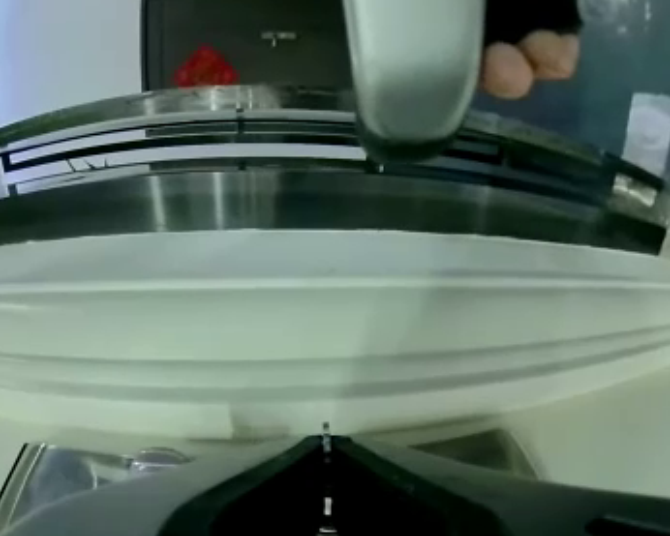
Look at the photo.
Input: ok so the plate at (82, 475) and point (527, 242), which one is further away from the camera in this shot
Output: point (527, 242)
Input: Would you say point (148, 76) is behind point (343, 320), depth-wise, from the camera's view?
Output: yes
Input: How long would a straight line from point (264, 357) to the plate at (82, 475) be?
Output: 0.130 meters
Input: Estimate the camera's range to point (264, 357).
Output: 0.172 meters
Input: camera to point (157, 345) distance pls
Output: 0.166 meters
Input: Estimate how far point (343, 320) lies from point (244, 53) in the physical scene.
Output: 3.239 meters
